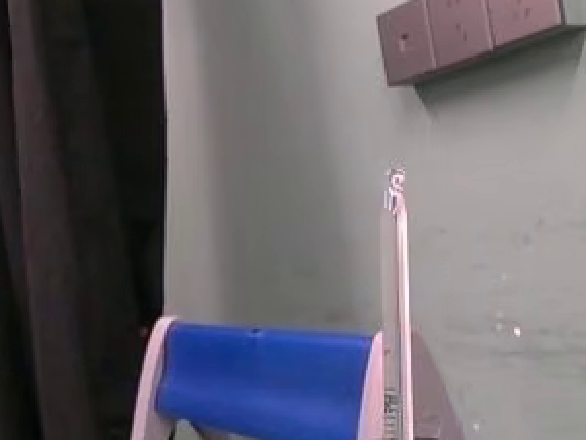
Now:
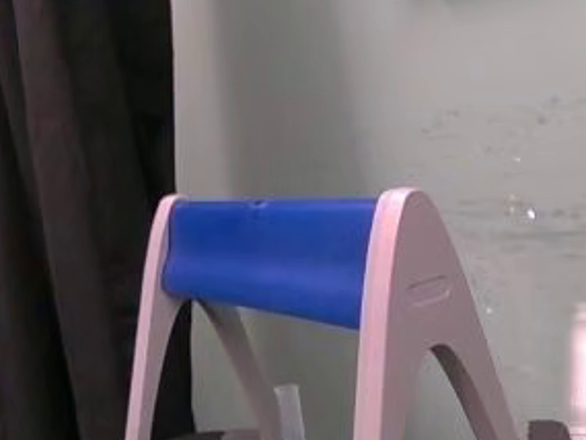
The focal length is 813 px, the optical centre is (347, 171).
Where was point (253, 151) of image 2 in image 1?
[242, 257]
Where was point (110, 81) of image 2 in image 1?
[105, 190]
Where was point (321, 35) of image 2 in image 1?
[312, 148]
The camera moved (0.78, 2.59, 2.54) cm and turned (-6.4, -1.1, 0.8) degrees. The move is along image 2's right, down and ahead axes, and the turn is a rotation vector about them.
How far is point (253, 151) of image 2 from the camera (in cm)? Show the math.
In image 1: (242, 257)
Lens distortion: small
With the camera's turn undone = (242, 257) rotated by (6.4, 1.1, -0.8) degrees = (259, 167)
Parallax in y = 167 - 151 = 16 px
Pixels from centre = 167 - 171 = -4 px
Depth = (focal length * move down - pixels from centre * move ahead) / parallax = (813 * 2.59 - (-4) * 2.54) / 16 = (2105.67 - (-10.16)) / 16 = 2115.83 / 16 = 132.2 cm
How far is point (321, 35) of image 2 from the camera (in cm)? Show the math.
In image 1: (312, 148)
Lens distortion: small
With the camera's turn undone = (312, 148) rotated by (6.4, 1.1, -0.8) degrees = (326, 57)
Parallax in y = 57 - 35 = 22 px
Pixels from centre = 57 - 171 = -114 px
Depth = (focal length * move down - pixels from centre * move ahead) / parallax = (813 * 2.59 - (-114) * 2.54) / 22 = (2105.67 - (-289.56)) / 22 = 2395.23 / 22 = 108.9 cm
